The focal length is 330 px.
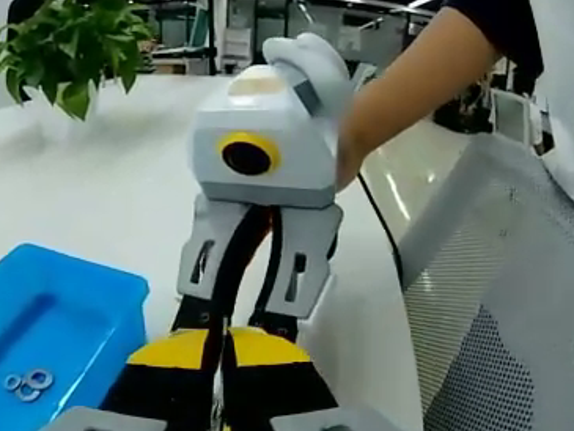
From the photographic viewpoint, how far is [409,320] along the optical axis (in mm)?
301

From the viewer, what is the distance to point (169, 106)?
3.034 feet

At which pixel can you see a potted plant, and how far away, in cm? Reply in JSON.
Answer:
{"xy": [65, 44], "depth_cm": 40.8}

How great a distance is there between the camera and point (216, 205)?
0.190m

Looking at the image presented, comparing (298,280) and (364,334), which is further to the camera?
(364,334)

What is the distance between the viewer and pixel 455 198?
316mm

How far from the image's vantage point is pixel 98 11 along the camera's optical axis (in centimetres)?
47.5

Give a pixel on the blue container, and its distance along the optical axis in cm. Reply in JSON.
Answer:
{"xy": [76, 312], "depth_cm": 21.7}

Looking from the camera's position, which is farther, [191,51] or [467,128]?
[467,128]

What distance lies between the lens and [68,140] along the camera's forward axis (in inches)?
22.49

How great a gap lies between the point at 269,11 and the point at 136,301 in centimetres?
566.1

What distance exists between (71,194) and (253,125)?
1.222ft

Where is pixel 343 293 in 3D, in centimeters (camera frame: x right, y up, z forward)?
(5.3, -7.1, 29.7)

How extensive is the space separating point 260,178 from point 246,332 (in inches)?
2.99

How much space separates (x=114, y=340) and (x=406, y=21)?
631.8cm

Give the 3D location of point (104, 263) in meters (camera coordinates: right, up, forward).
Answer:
(-0.171, -0.050, 0.281)

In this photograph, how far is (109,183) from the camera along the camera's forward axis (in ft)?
1.404

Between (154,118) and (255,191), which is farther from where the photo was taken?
(154,118)

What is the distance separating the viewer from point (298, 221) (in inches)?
7.06
